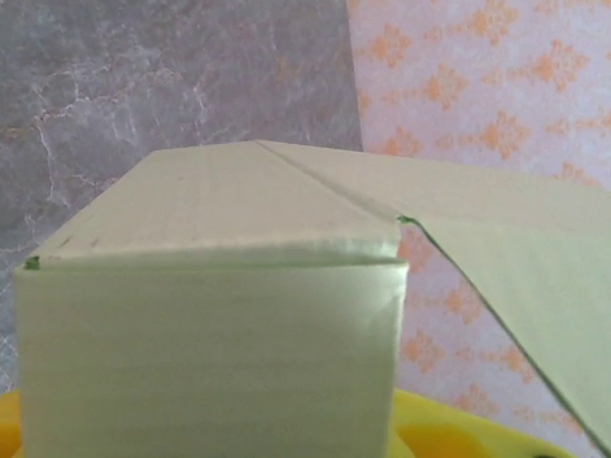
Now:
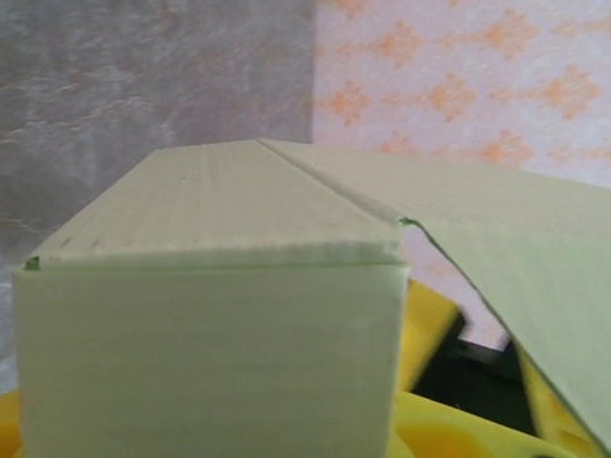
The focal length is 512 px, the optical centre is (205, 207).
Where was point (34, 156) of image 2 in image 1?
[85, 125]
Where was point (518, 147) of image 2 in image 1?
[571, 55]
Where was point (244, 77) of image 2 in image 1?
[269, 37]
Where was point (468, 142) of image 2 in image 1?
[517, 60]
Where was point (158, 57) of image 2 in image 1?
[180, 32]
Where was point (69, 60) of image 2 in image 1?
[101, 46]
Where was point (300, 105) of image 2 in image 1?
[337, 56]
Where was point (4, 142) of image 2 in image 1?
[60, 116]
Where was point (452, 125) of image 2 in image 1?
[497, 47]
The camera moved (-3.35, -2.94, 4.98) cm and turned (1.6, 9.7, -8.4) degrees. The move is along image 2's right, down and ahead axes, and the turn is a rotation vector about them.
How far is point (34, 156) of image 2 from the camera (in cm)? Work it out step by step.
Same point in image 1: (85, 125)
Lens distortion: small
Corrected for the turn = (85, 125) rotated by (-1.6, -9.7, 8.4) degrees = (3, 112)
Shift in y = 112 - 156 = -44 px
Pixels from centre = 112 - 207 = -95 px
Depth = (focal length * move down - pixels from centre * move ahead) / shift = (512 * (-2.94) - (-95) * 4.98) / (-44) = (-1505.28 - (-473.1)) / (-44) = -1032.18 / (-44) = 23.5 cm
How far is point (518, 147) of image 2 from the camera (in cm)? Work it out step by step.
Same point in image 1: (571, 55)
Lens distortion: small
Corrected for the turn = (571, 55) rotated by (-1.6, -9.7, 8.4) degrees = (466, 128)
Shift in x = 466 - 518 = -52 px
Pixels from centre = 466 - 205 = 261 px
Depth = (focal length * move right - pixels from centre * move ahead) / shift = (512 * (-3.35) - 261 * 4.98) / (-52) = (-1715.2 - 1299.78) / (-52) = -3014.98 / (-52) = 58.0 cm
